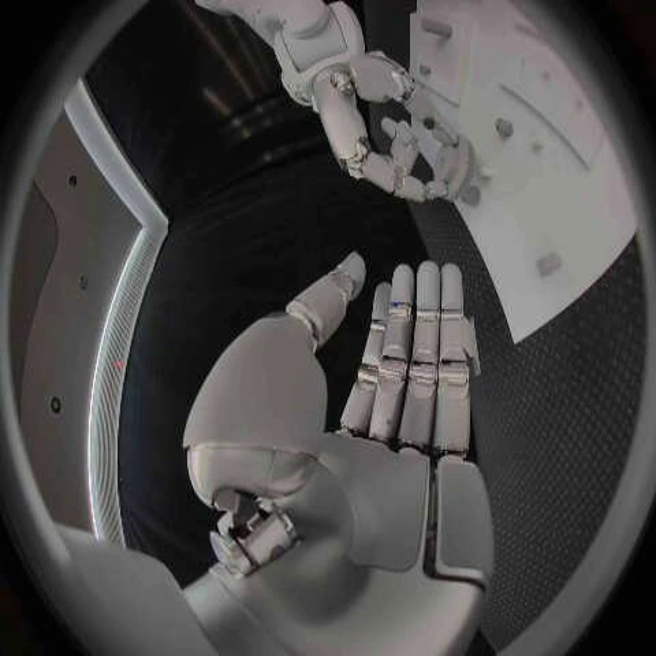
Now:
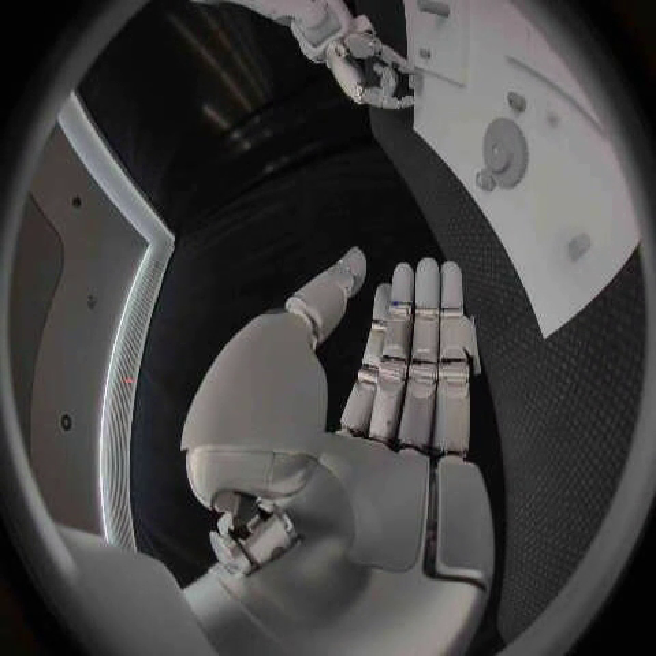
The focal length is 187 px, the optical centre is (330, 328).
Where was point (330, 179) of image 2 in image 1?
[326, 175]
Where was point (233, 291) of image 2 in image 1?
[226, 279]
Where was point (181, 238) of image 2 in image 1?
[175, 222]
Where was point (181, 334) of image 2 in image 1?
[172, 319]
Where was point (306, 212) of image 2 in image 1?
[302, 206]
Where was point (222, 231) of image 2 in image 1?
[216, 218]
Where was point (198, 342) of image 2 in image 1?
[190, 328]
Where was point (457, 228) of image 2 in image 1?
[443, 237]
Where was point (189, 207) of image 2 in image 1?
[184, 191]
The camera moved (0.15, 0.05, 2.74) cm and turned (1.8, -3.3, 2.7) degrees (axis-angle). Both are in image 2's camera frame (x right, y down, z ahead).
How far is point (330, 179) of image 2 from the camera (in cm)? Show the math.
Same point in image 1: (326, 175)
Lens distortion: too large to triangulate
Depth by eye ~ 103.4 cm
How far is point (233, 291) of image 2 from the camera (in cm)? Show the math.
Same point in image 1: (226, 279)
Lens distortion: too large to triangulate
Depth by eye ~ 86.7 cm
